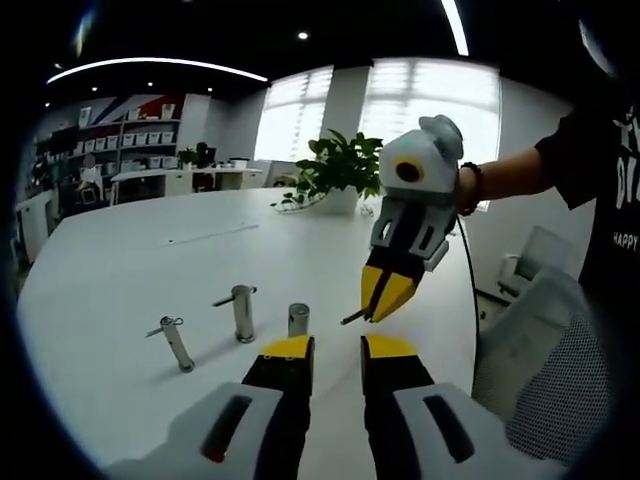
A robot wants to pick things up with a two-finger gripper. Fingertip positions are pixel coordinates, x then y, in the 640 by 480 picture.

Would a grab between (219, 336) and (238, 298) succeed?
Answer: Yes

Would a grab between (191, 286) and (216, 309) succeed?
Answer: No

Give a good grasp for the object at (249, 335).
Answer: [[230, 306], [254, 322]]

